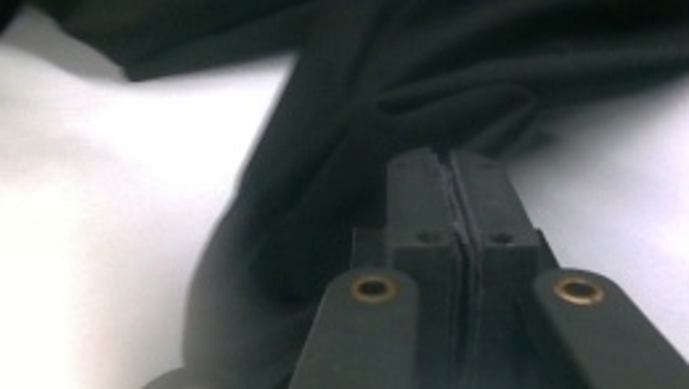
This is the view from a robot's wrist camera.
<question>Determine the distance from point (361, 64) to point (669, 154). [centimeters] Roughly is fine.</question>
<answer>11 cm</answer>
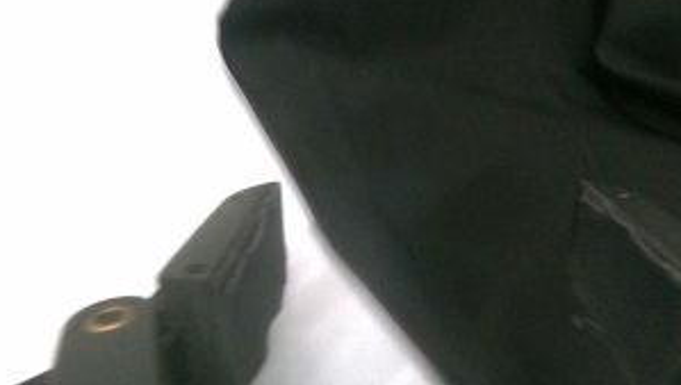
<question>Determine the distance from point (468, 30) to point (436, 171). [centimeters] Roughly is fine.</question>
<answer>6 cm</answer>
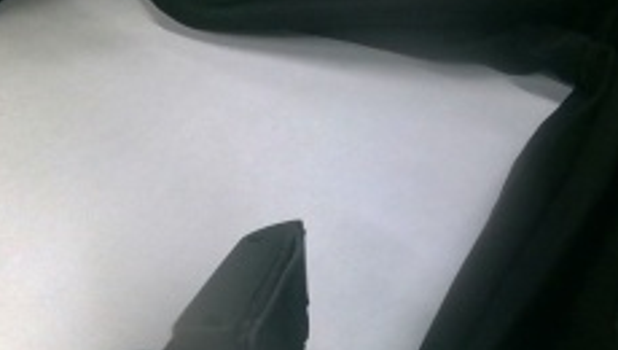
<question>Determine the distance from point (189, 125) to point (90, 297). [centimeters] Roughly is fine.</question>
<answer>5 cm</answer>
